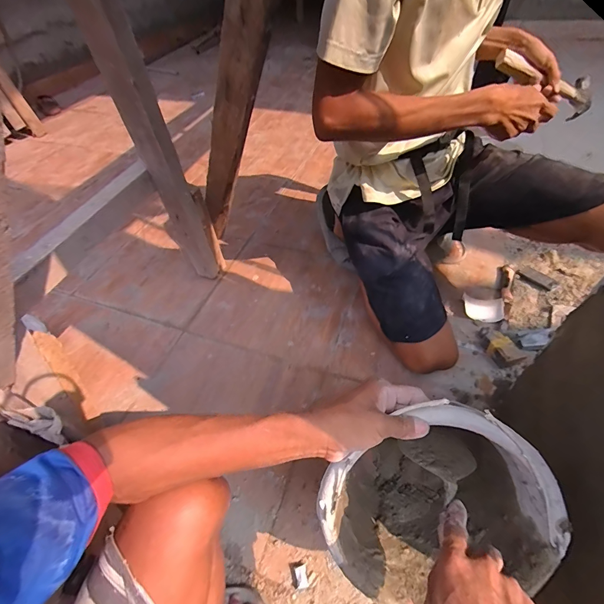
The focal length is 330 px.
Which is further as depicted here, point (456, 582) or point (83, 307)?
point (83, 307)

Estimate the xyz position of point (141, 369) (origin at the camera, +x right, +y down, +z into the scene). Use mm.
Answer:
(-386, 164, 799)

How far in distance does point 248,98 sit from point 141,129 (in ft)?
0.660

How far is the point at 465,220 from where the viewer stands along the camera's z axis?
763 mm

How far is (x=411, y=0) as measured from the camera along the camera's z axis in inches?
19.30

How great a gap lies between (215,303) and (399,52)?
0.681m

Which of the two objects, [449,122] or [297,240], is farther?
[297,240]

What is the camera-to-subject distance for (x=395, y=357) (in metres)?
0.782

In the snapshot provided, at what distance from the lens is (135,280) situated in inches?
38.78

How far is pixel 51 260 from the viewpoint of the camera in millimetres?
517

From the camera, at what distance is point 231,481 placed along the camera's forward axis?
0.635m

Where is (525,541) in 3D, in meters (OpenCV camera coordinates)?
(0.246, 0.263, 0.367)

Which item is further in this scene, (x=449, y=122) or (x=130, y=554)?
(x=449, y=122)

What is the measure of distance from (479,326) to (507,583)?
63.5 centimetres

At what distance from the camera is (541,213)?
0.657 metres

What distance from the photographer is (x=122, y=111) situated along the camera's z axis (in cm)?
56.1

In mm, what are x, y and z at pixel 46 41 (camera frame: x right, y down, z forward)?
(-1475, -1499, 1931)

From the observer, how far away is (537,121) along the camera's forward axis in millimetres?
601

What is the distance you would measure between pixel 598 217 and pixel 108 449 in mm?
810

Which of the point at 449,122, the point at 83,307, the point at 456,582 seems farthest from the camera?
the point at 83,307

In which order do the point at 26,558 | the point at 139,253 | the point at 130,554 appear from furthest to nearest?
the point at 139,253 > the point at 130,554 > the point at 26,558

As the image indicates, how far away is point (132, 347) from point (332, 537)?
66.8 centimetres

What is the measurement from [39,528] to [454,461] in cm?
39.9
